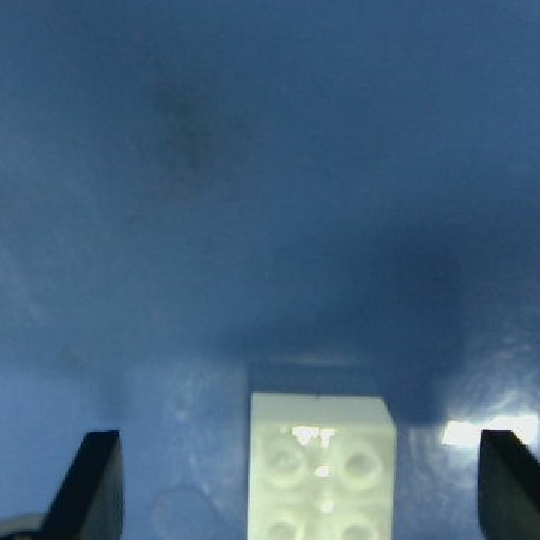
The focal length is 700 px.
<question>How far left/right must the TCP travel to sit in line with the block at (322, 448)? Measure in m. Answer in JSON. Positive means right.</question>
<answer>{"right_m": 0.005}</answer>
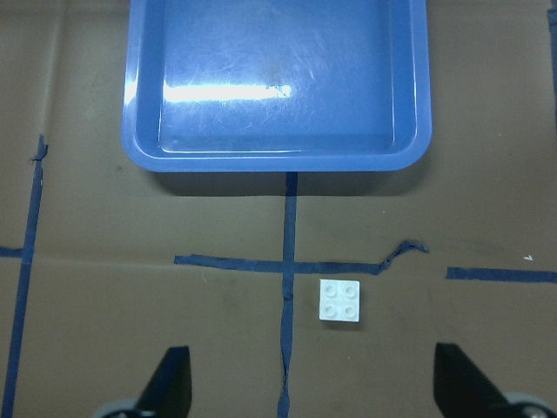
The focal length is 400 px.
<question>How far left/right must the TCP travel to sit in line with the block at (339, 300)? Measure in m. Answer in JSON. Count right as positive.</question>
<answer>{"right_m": 0.035}</answer>
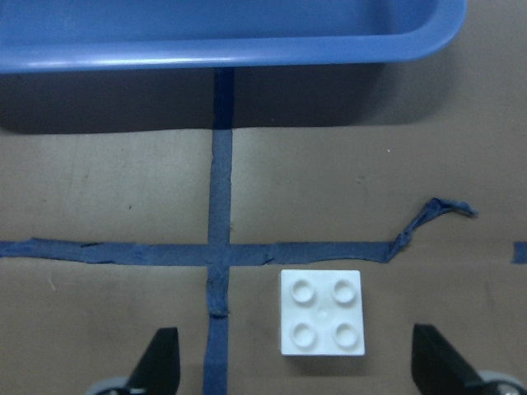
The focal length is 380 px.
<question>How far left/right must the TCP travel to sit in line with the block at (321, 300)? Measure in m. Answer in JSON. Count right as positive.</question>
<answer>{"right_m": 0.010}</answer>
